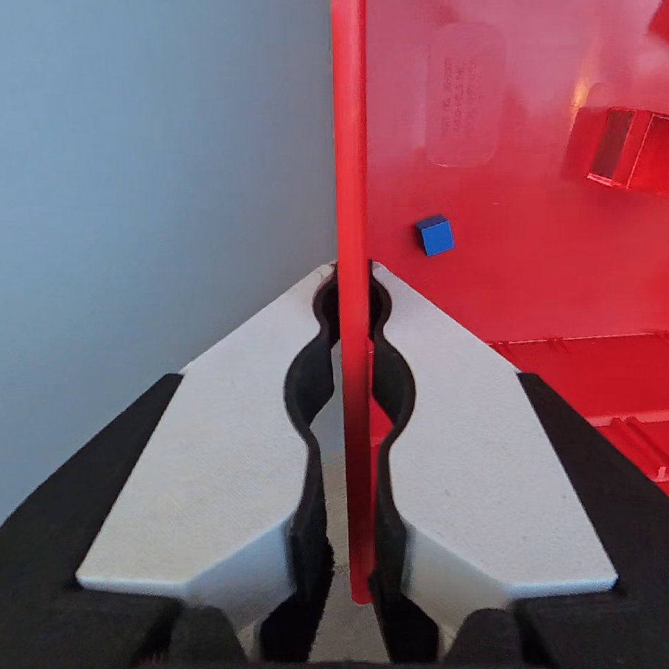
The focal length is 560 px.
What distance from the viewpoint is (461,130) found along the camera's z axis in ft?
0.608

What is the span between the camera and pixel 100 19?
169mm

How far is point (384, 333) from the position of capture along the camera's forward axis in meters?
0.105

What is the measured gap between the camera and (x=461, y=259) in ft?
0.670

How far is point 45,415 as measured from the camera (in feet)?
0.732

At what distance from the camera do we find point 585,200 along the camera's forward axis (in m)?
0.199

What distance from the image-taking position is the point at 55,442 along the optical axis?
8.99 inches

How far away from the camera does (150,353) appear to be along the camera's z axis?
0.216 metres

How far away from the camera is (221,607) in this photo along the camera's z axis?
68 mm
